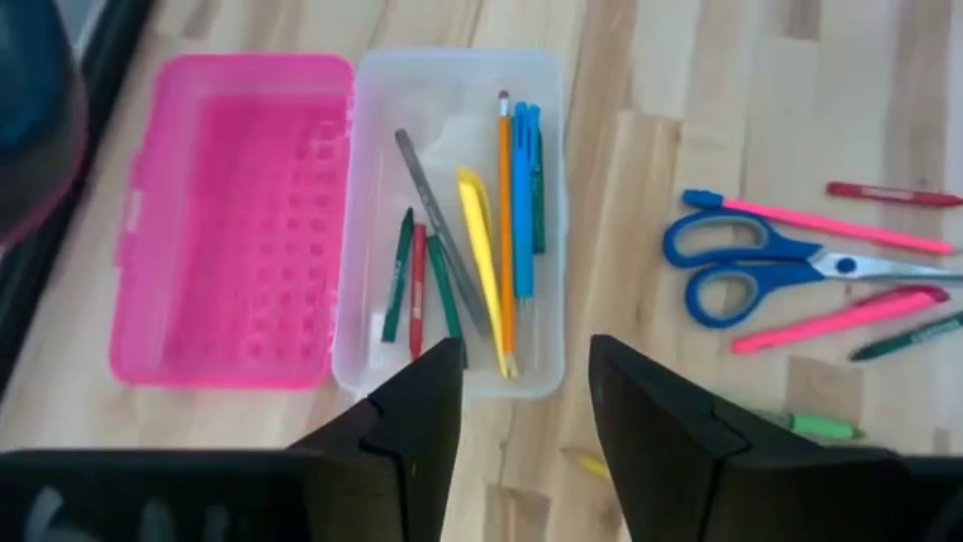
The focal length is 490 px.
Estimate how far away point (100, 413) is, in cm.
30.9
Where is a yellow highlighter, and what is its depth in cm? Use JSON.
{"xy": [473, 193], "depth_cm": 31.6}
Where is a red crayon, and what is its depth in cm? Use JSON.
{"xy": [416, 325], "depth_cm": 30.7}
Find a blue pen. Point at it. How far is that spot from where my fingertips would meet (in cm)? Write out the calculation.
Where the fingertips would meet: pixel (530, 361), depth ≈ 11.0 cm
Blue pen: pixel (522, 232), depth ≈ 31.1 cm
Forward = object depth − fingertip depth = 31.1 − 11.0 = 20.1 cm
Right of the fingertips ≈ 1.4 cm
Down from the fingertips ≈ -4.7 cm
Straight-line distance = √(forward² + right² + down²) = √(20.1² + 1.4² + (-4.7)²) = 20.7 cm
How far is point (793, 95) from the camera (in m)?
0.338
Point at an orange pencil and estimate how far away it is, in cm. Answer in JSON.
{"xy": [506, 280], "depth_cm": 30.5}
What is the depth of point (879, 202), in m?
0.322
